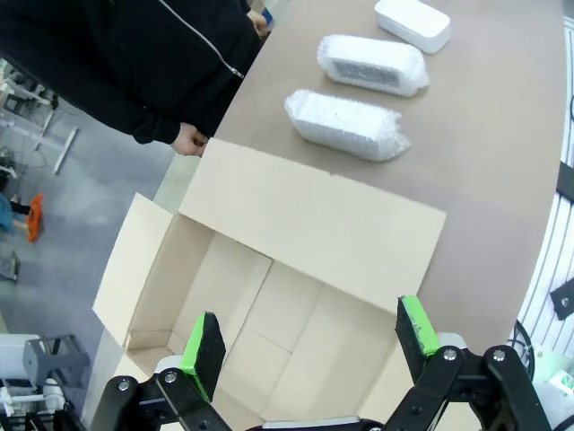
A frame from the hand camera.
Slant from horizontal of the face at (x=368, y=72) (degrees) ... 89
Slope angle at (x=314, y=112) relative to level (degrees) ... 2
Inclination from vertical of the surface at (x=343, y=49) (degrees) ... 88
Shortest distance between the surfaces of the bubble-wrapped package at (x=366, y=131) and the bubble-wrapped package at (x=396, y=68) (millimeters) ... 62
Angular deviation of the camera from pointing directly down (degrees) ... 26
